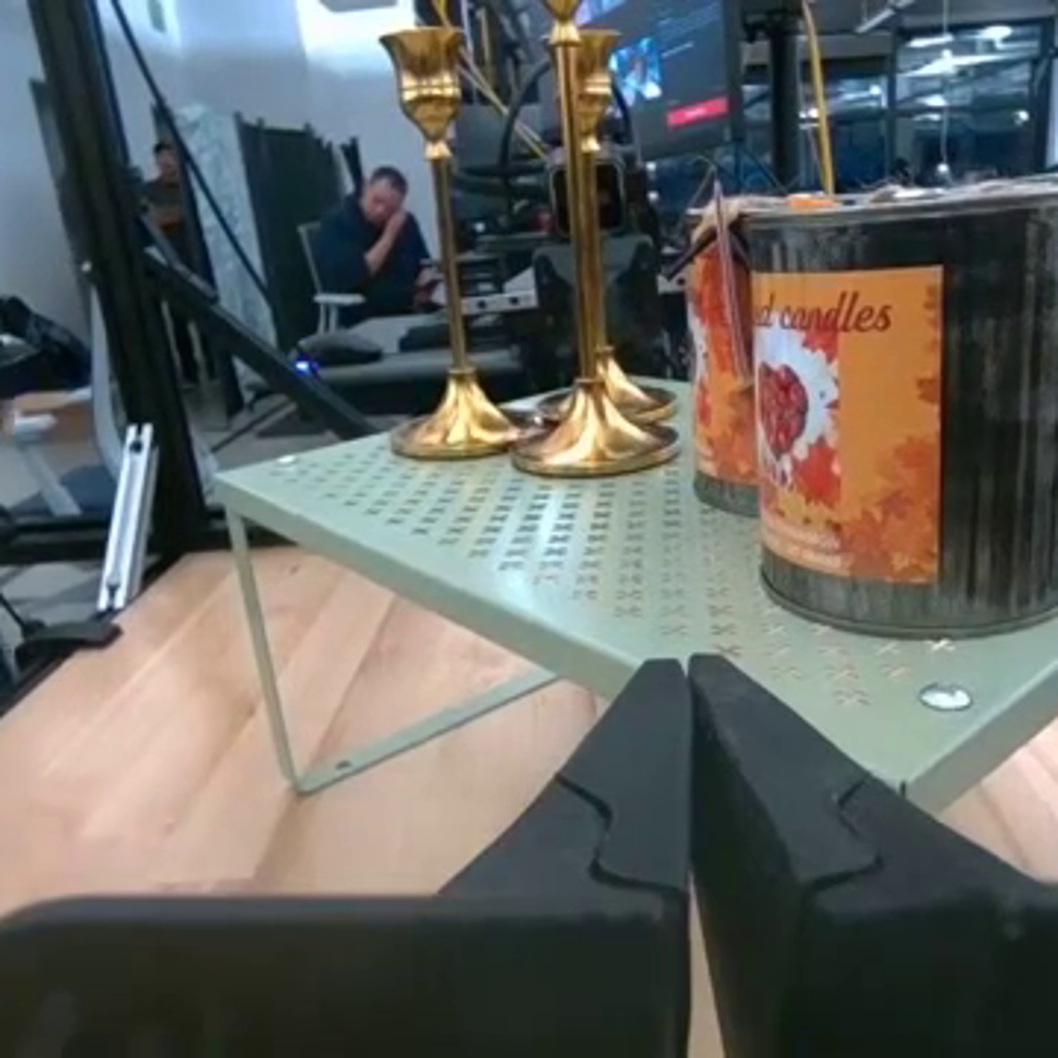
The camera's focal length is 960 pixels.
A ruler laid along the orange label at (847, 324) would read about 2.3 inches.
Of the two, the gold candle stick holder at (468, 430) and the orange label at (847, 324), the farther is the gold candle stick holder.
